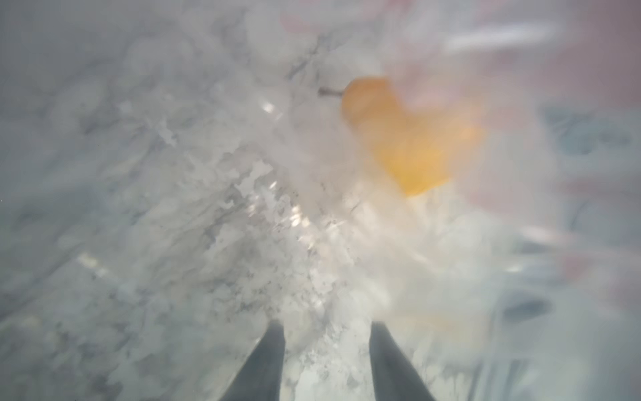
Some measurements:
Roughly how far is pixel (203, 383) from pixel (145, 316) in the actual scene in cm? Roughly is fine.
roughly 4 cm

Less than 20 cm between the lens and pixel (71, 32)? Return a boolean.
true

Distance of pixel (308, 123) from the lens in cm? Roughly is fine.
roughly 17 cm

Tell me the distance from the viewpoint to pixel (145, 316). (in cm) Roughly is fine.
roughly 11 cm

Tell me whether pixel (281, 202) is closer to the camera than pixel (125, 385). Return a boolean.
false

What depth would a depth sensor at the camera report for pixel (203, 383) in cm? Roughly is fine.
roughly 11 cm

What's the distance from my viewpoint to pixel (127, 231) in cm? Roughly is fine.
roughly 11 cm

